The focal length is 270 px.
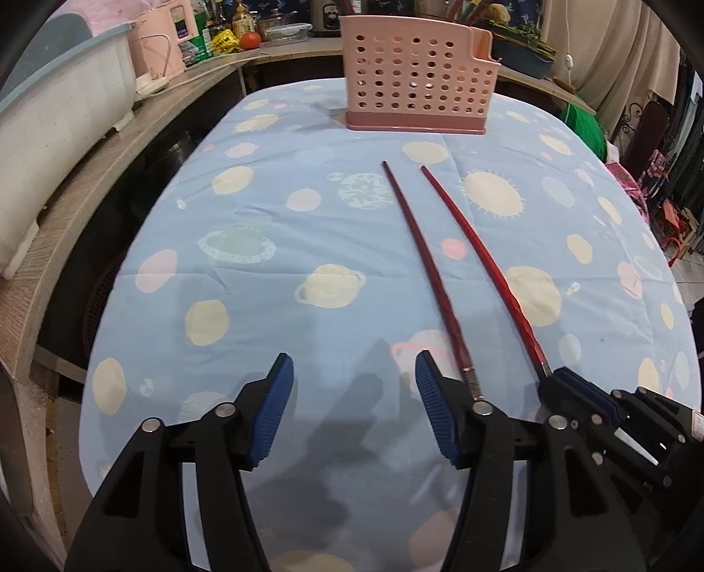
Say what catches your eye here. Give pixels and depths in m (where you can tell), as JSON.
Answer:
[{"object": "pink appliance", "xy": [158, 48]}, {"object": "pink perforated utensil holder", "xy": [416, 72], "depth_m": 0.225}, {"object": "wooden counter", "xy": [88, 211]}, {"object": "white tub", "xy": [57, 132]}]

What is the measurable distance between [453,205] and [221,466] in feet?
0.750

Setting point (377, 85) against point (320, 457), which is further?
point (377, 85)

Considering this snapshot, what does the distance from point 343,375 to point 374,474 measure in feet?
0.196

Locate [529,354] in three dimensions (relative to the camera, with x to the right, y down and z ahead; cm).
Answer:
(11.5, 4.5, 14.6)

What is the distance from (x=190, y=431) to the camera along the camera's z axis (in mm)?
67

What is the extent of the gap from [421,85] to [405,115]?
45 mm

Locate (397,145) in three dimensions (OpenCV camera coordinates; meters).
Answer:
(0.048, -0.153, 0.264)

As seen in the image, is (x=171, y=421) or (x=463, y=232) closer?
(x=171, y=421)

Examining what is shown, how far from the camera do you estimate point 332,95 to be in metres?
0.362

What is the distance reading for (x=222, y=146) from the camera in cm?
28.6

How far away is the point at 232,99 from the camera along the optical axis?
544mm

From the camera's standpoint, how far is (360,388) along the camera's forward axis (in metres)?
0.143

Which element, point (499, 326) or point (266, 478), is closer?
point (266, 478)

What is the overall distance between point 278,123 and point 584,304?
0.401m

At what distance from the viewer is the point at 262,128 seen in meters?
0.304

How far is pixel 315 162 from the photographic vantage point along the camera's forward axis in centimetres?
25.1

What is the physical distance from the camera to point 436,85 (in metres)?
0.233
